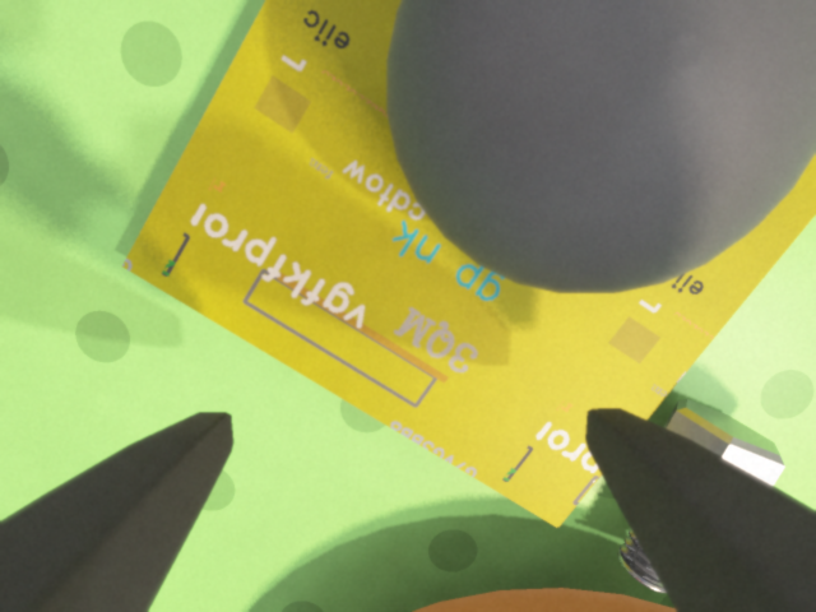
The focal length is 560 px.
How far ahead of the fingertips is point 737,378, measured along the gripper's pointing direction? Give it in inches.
1.4 in.
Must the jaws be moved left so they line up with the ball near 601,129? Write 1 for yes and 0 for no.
0
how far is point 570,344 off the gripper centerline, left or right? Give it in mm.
Right by 40 mm.
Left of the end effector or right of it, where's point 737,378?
Right.
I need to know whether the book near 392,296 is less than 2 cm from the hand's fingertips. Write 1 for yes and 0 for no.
0
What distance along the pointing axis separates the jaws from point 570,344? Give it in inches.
1.1 in.
